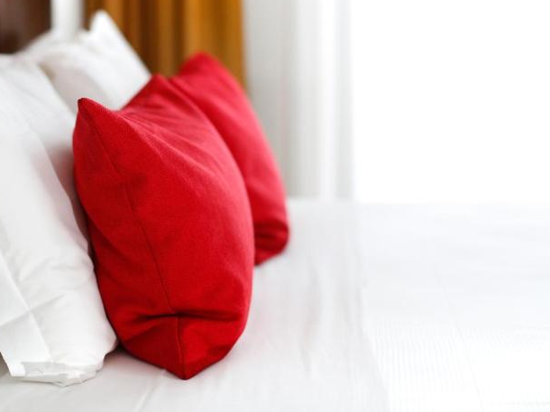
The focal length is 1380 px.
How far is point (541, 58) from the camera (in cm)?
379.3
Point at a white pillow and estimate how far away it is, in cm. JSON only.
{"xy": [4, 211], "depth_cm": 181.3}
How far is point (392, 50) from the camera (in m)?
3.862
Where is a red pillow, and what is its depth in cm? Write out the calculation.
Pixel: (164, 228)
Opposite edges: (136, 96), (197, 370)
Span in the image = √((197 - 136)² + (370 - 96)²) = 281 px
Physical span ≈ 37.4 cm
Distance from the camera = focal length × physical span / span in the image = 1380 × 37.4 / 281 = 183.7 cm
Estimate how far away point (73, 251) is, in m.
1.847
